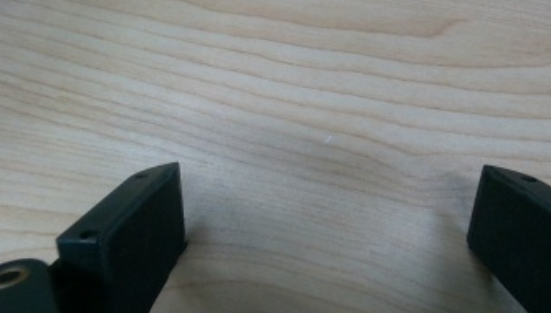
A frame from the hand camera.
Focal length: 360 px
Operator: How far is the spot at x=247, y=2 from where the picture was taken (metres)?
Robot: 0.150 metres
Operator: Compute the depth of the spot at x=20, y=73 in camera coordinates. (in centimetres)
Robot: 13.6 centimetres
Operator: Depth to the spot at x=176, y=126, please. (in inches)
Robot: 4.8 inches
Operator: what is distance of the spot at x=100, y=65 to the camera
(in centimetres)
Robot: 13.6 centimetres
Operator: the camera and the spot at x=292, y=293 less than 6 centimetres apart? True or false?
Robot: false
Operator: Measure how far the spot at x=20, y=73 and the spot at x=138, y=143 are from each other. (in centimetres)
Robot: 5.8 centimetres
